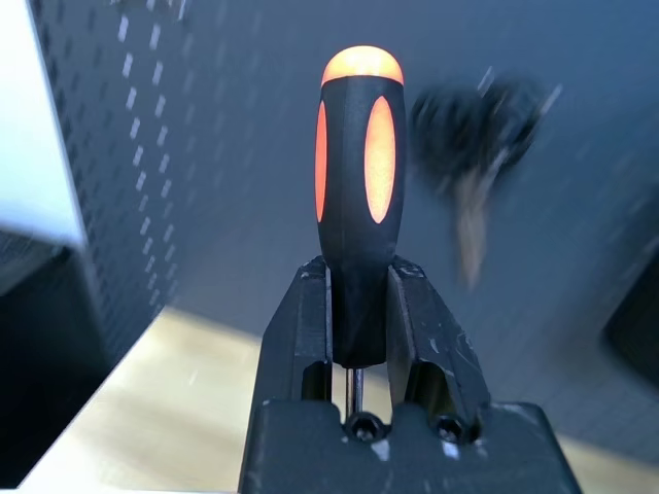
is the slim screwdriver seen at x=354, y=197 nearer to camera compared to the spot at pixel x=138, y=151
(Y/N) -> Y
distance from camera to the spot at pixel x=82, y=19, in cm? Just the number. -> 28.1
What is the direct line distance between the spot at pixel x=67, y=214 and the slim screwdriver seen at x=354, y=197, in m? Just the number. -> 0.592
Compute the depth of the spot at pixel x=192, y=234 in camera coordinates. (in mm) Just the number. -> 366
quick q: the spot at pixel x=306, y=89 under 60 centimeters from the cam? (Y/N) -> Y
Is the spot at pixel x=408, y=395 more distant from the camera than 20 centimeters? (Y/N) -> N
